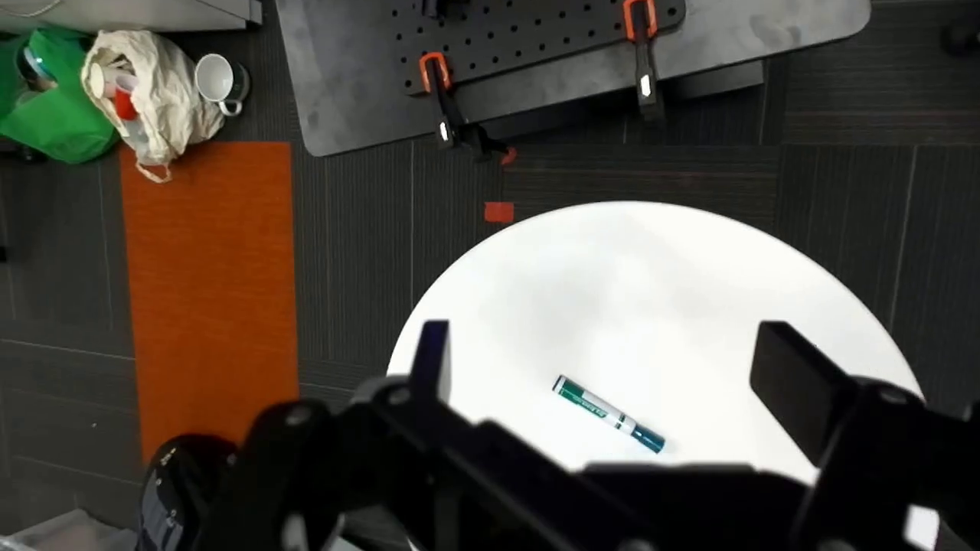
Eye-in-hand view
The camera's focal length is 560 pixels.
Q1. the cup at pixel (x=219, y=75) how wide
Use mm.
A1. About 133 mm

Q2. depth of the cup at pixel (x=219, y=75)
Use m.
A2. About 1.38 m

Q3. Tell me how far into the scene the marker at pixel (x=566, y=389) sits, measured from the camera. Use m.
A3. About 0.64 m

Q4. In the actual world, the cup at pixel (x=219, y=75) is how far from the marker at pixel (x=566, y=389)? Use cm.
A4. About 123 cm

